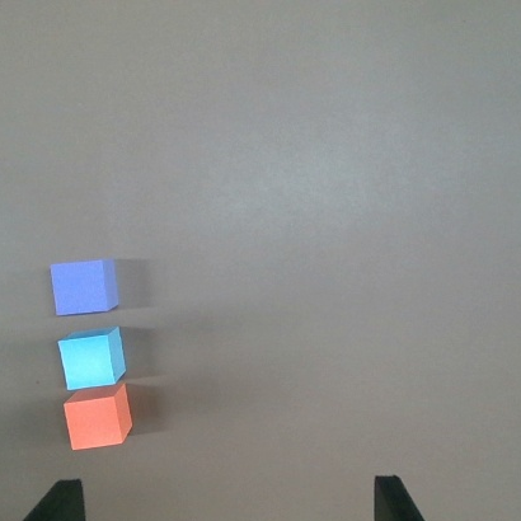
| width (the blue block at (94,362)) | 0.07 m |
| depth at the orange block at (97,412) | 0.59 m |
